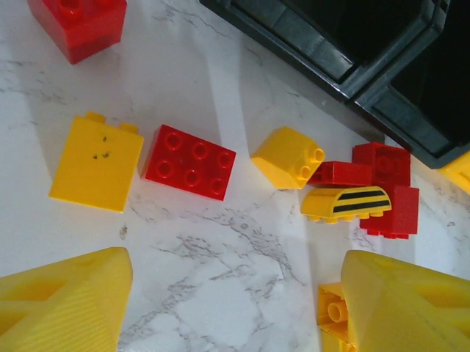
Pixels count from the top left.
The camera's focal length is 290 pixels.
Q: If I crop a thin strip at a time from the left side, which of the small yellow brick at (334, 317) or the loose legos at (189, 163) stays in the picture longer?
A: The small yellow brick.
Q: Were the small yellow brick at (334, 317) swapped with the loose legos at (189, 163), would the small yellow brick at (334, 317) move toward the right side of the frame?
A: No.
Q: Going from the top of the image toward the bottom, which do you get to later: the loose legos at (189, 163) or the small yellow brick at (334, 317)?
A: The small yellow brick.
